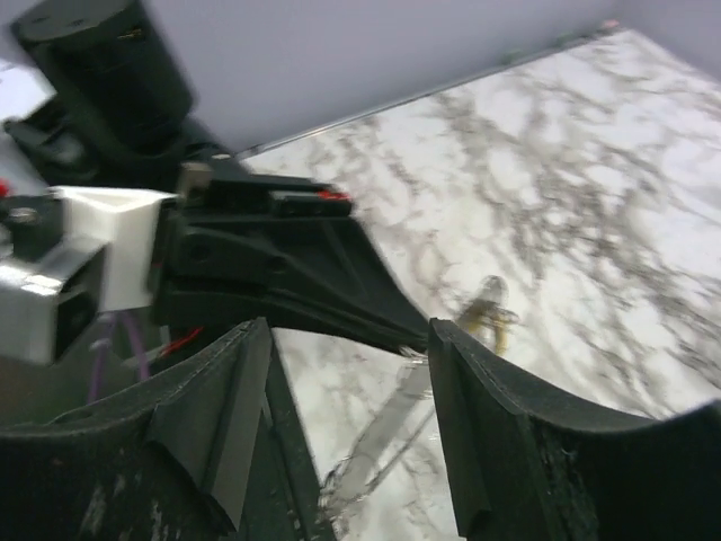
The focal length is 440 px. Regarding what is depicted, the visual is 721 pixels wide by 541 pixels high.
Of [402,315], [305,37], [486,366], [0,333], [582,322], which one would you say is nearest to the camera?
[486,366]

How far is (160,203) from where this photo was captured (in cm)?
18.7

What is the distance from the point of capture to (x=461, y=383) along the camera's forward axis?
0.101 meters

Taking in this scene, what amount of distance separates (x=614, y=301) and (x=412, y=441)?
0.849 feet

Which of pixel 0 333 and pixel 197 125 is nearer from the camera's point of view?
pixel 0 333

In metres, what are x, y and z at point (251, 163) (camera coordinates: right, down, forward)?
(-0.165, -0.162, 0.650)

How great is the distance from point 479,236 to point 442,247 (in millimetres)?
48

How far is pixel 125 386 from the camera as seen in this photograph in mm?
472

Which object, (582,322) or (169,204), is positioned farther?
(582,322)

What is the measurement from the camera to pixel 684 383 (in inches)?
16.12

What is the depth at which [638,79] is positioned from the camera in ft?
2.160

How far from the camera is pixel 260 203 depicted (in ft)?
0.709

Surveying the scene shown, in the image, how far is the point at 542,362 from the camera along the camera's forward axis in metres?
0.436

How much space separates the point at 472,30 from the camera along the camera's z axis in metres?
0.700

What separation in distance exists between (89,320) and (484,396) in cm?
16.9

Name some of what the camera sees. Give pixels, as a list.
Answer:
- blurred pale yellow key [489, 316]

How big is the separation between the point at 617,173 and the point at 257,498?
56.2cm

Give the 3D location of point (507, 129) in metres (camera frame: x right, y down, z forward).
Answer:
(0.205, -0.207, 0.629)
